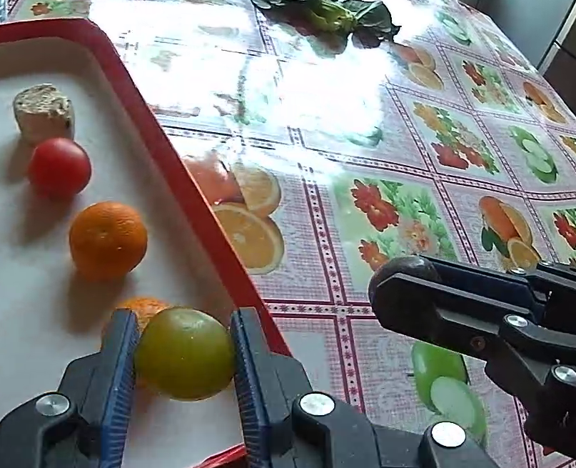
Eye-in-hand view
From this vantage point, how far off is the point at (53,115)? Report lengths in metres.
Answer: 0.207 m
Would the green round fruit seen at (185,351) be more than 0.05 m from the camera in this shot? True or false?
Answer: true
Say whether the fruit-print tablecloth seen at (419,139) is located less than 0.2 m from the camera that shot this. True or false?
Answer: false
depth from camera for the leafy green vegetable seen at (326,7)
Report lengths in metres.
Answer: 0.429 m
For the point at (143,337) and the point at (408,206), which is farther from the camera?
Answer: the point at (408,206)
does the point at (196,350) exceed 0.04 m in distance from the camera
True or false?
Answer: true
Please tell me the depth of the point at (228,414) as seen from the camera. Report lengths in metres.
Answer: 0.175 m
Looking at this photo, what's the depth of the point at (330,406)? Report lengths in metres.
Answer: 0.084 m
